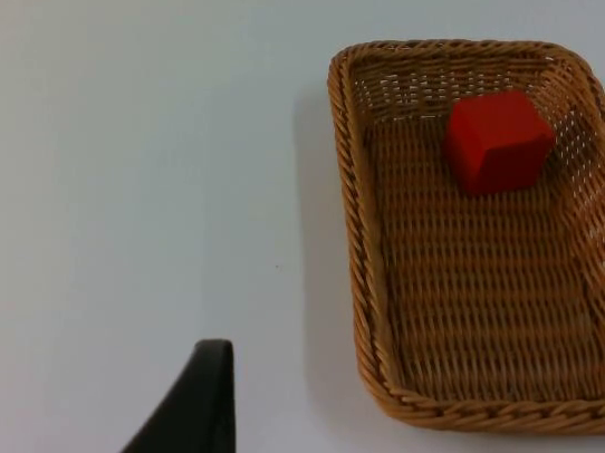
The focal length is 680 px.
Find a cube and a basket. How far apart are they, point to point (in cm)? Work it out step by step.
Cube: at (496, 141), depth: about 45.1 cm
Basket: at (348, 198), depth: about 42.9 cm
Offset across the image: about 10.6 cm
Depth offset = 45.1 - 42.9 = 2.2 cm
Straight-line distance = sqrt(offset across the image^2 + depth offset^2) = sqrt(10.6^2 + 2.2^2) = 10.8 cm
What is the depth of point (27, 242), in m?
0.482
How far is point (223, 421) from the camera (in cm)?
13.8
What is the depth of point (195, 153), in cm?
53.5
